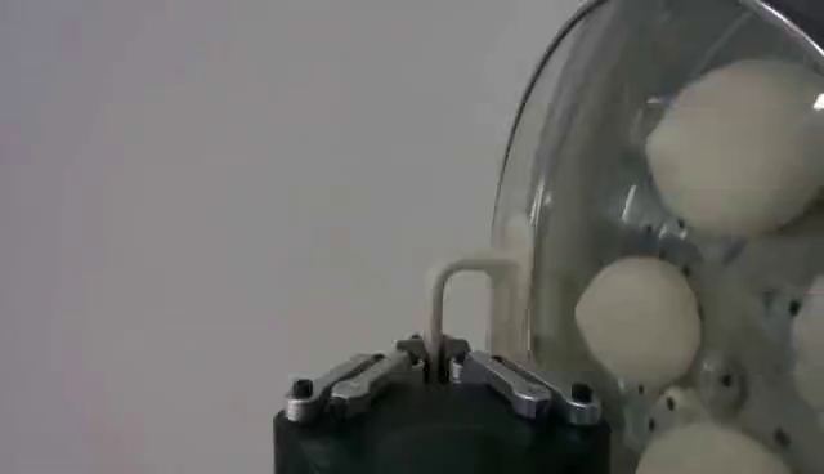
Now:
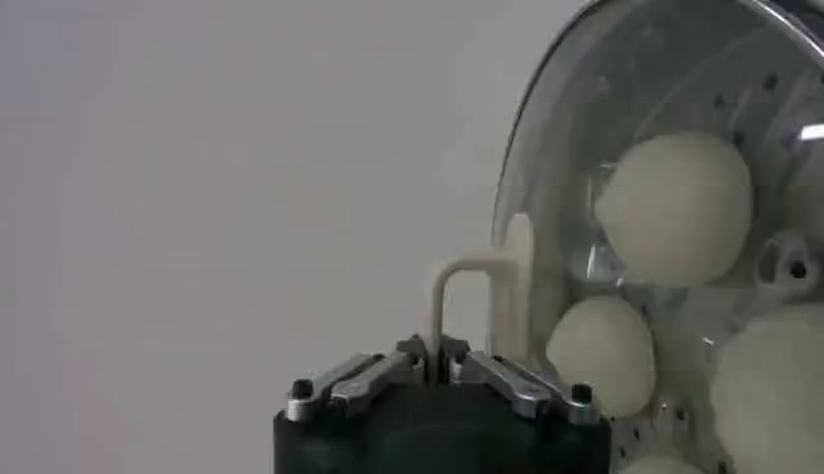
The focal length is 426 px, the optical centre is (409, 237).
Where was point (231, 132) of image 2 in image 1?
[240, 89]
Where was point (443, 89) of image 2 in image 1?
[463, 51]
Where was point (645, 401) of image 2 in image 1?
[686, 365]
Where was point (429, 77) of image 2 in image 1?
[449, 38]
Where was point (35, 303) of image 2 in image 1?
[33, 264]
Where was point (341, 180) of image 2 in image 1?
[353, 145]
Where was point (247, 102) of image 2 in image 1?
[258, 58]
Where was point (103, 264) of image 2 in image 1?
[104, 226]
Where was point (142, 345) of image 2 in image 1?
[142, 312]
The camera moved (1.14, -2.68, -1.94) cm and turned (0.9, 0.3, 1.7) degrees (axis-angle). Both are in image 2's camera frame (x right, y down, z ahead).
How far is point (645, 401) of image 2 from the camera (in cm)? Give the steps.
Same point in image 1: (686, 365)
Lens distortion: small
Without the rotation = (686, 365) rotated by (-0.9, -0.3, -1.7) degrees = (688, 364)
Parallax in x = 688 - 645 = 43 px
Pixels from centre = 688 - 409 = 279 px
Depth = (focal length * move right - pixels from centre * move ahead) / parallax = (426 * 1.14 - 279 * (-1.94)) / 43 = (485.64 - (-541.26)) / 43 = 1026.9 / 43 = 23.9 cm
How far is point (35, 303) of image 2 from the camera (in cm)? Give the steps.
Same point in image 1: (33, 264)
Lens distortion: small
Without the rotation = (33, 264) rotated by (-0.9, -0.3, -1.7) degrees = (30, 282)
Parallax in y = 282 - 303 = -21 px
Pixels from centre = 282 - 237 = 45 px
Depth = (focal length * move down - pixels from centre * move ahead) / parallax = (426 * (-2.68) - 45 * (-1.94)) / (-21) = (-1141.68 - (-87.3)) / (-21) = -1054.38 / (-21) = 50.2 cm
